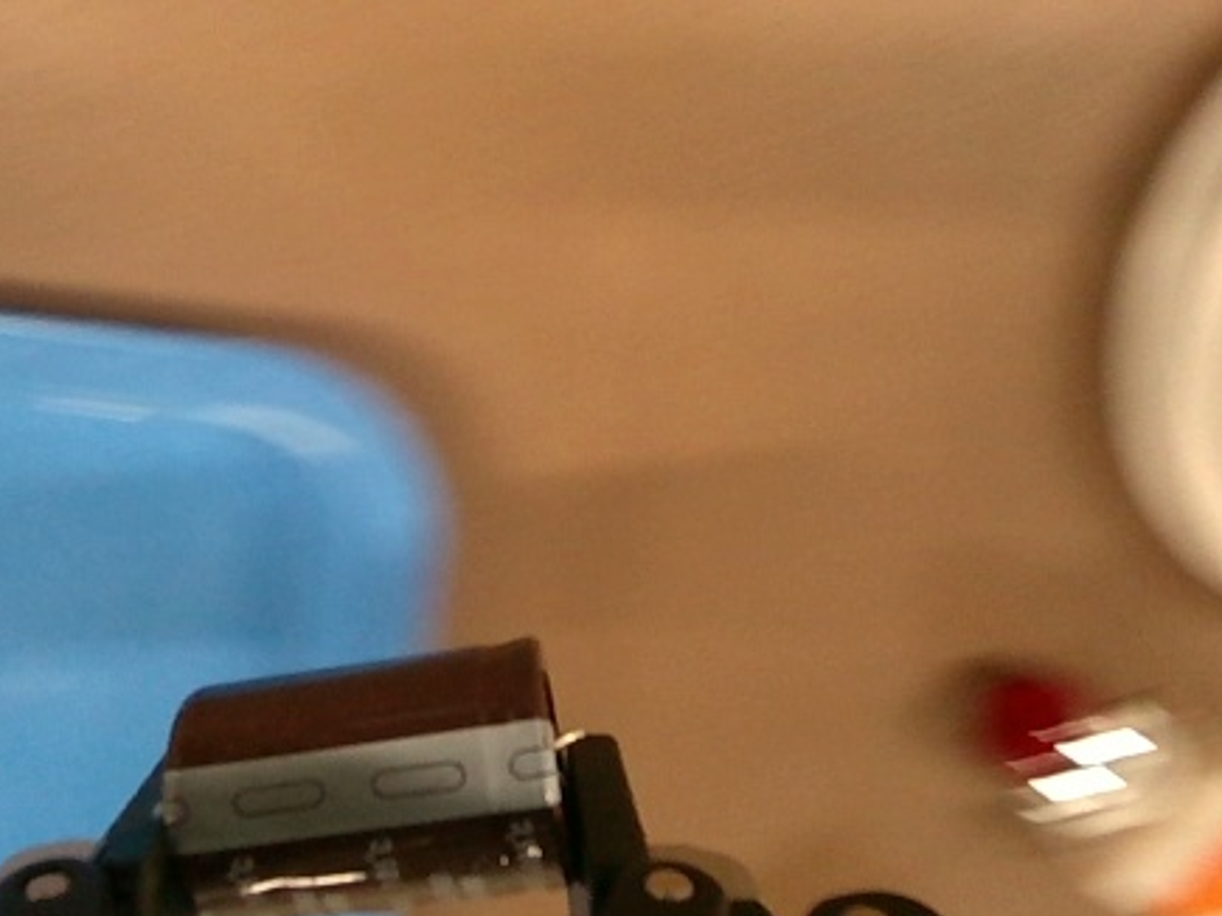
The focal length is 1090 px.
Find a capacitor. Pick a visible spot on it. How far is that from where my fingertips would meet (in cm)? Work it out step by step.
Where the fingertips would meet: pixel (392, 828), depth: about 16.4 cm
Capacitor: pixel (386, 785), depth: about 12.5 cm
Forward = object depth - fingertip depth = 12.5 - 16.4 = -3.9 cm
Right of the fingertips: about 0.2 cm
Down from the fingertips: about -2.0 cm
Total distance = sqrt(forward^2 + right^2 + down^2) = sqrt((-3.9)^2 + 0.2^2 + (-2.0)^2) = 4.4 cm
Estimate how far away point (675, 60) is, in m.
0.209
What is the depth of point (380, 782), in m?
0.125
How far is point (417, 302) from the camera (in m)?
0.222
